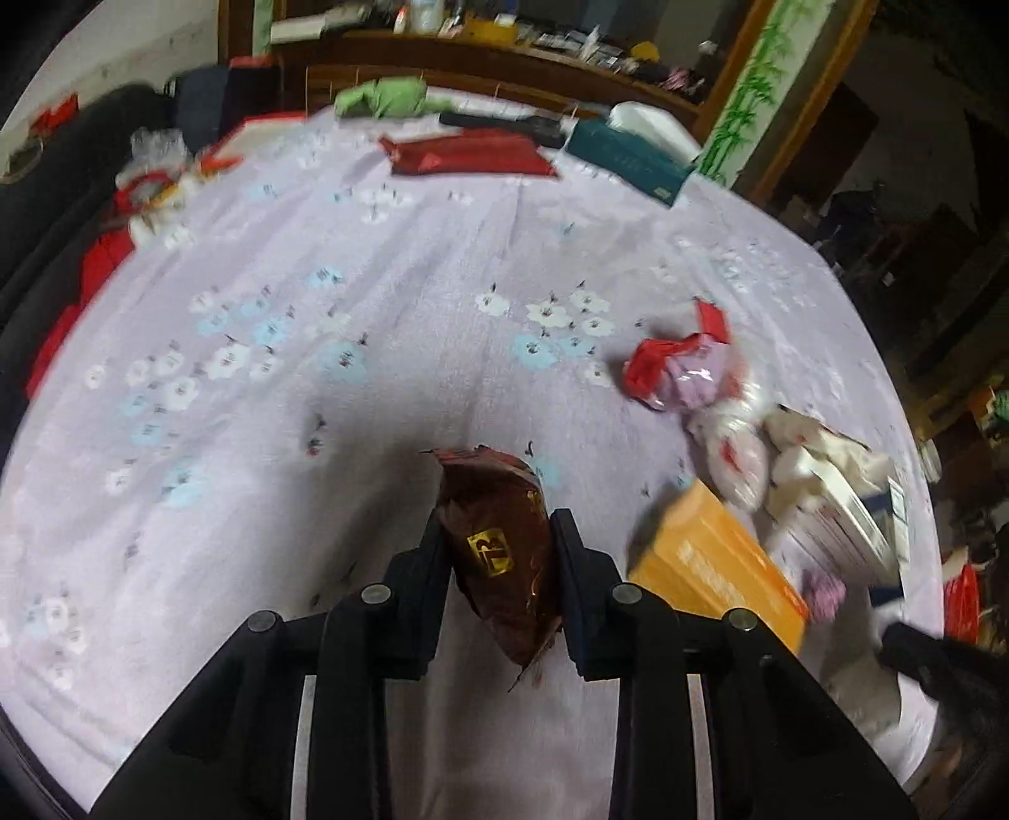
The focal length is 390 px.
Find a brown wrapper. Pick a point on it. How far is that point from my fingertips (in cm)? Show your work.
Where the fingertips would meet: at (501, 521), depth ≈ 13.1 cm
Brown wrapper: at (492, 511), depth ≈ 10.2 cm
Forward = object depth − fingertip depth = 10.2 − 13.1 = -2.9 cm
Right of the fingertips ≈ -0.2 cm
Down from the fingertips ≈ -1.0 cm
Distance = √(forward² + right² + down²) = √((-2.9)² + (-0.2)² + (-1.0)²) = 3.1 cm
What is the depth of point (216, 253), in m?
0.199
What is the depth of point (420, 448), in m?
0.168
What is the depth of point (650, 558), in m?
0.145
